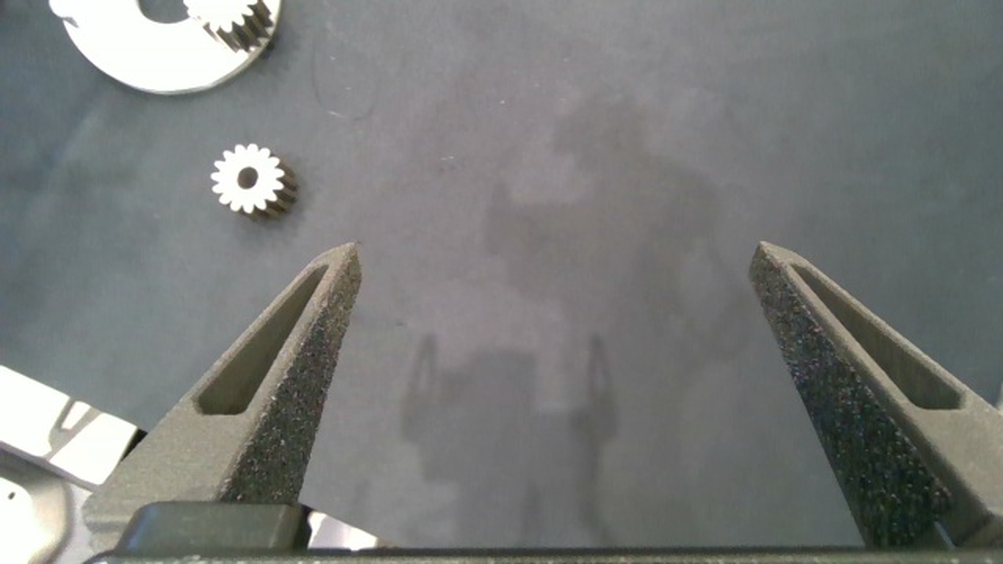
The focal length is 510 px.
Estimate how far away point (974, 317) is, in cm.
33.5
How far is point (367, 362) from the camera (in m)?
0.319
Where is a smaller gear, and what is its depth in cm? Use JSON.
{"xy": [253, 177], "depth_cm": 31.4}
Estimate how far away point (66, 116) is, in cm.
32.8
